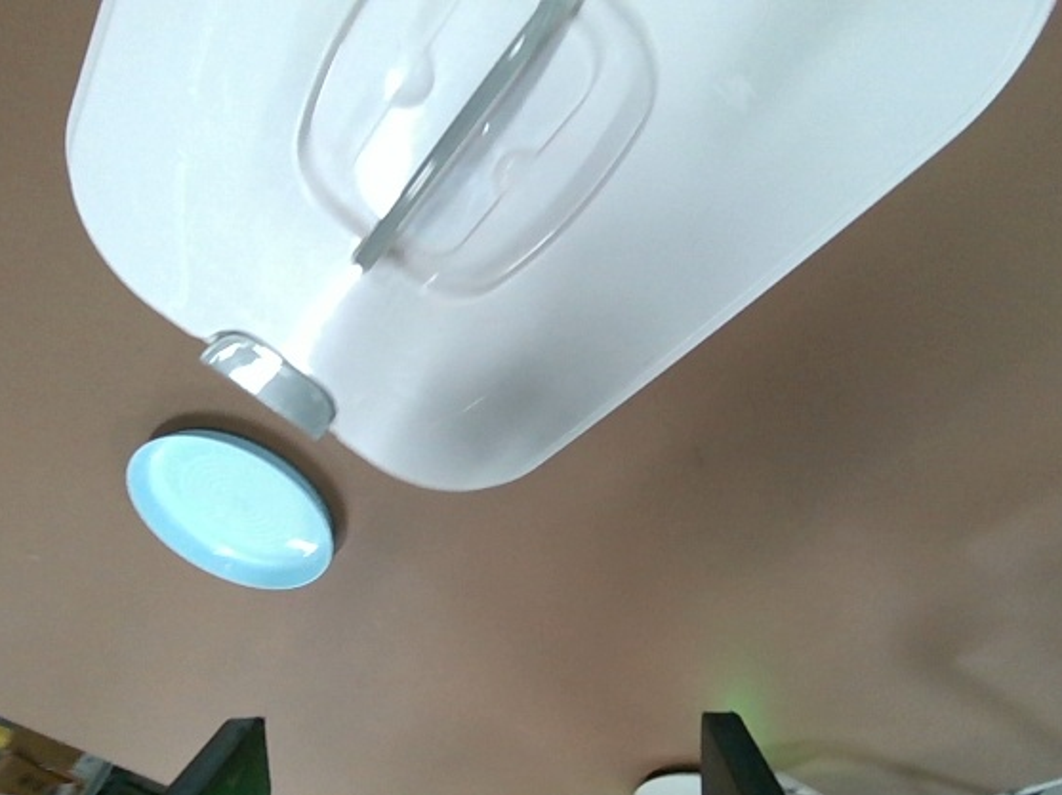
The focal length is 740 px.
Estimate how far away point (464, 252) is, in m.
0.286
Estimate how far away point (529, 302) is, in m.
0.294
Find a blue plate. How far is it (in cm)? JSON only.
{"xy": [227, 504], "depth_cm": 65.1}
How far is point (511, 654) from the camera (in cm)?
72.9
